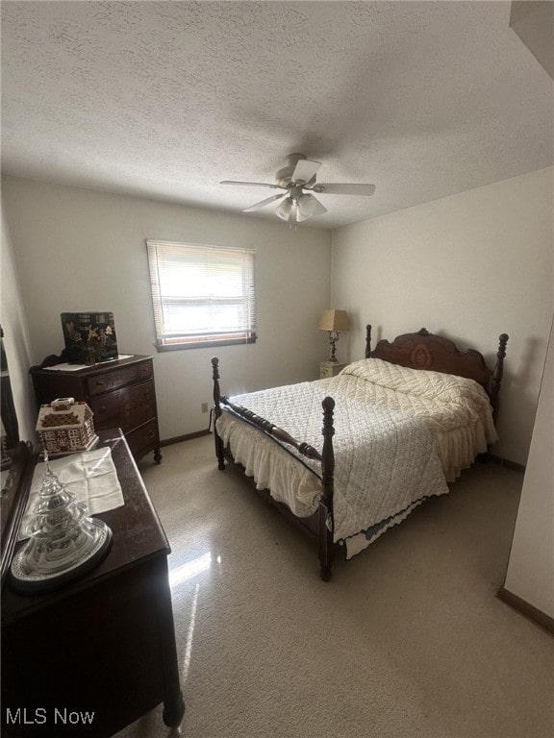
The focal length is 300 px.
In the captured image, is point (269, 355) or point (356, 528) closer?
point (356, 528)

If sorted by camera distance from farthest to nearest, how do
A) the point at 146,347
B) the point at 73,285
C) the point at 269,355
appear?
1. the point at 269,355
2. the point at 146,347
3. the point at 73,285

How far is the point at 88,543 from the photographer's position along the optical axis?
2.82 feet

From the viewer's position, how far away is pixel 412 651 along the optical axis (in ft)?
4.36

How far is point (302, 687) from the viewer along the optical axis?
3.97 feet

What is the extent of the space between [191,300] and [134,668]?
289 centimetres

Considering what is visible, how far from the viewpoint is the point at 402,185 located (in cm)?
256

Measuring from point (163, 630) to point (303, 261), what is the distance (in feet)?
12.5

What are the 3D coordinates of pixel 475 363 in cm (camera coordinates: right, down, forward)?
(182, -5, 271)

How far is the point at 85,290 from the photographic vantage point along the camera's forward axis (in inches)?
104

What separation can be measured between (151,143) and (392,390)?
2718 millimetres

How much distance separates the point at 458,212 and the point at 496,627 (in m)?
3.10

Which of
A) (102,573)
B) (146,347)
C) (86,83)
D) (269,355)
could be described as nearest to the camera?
(102,573)

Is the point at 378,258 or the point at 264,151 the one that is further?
the point at 378,258

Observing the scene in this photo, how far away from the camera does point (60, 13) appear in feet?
3.28

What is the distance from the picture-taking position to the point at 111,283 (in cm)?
278

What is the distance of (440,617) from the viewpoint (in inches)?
57.8

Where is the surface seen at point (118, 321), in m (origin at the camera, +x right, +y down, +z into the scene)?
(-1.54, -0.46, 2.87)

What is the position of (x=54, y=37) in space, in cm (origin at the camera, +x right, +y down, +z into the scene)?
(-82, -123, 109)

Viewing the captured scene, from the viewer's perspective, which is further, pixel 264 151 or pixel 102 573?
pixel 264 151

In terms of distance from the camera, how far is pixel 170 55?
118 cm

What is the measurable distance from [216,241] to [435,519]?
328cm

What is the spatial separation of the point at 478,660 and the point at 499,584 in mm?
499
